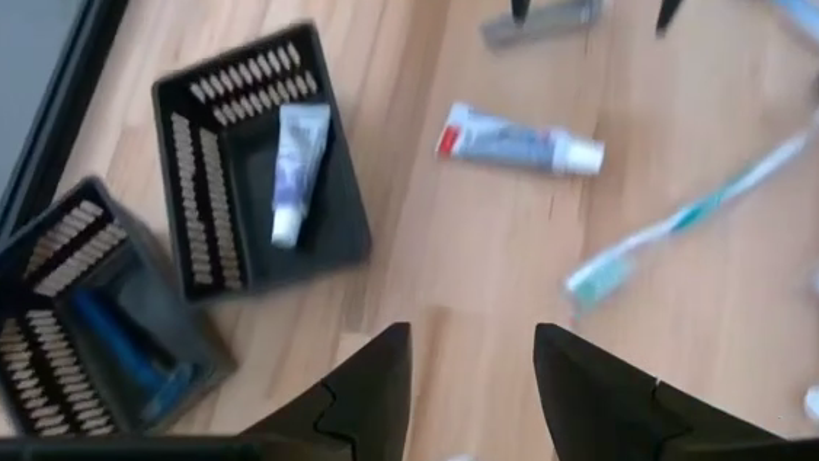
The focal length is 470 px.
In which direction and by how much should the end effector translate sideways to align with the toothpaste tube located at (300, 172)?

9.5 cm to the left or so.

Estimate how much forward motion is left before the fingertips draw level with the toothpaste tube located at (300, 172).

The toothpaste tube located at (300, 172): 20.3 cm.

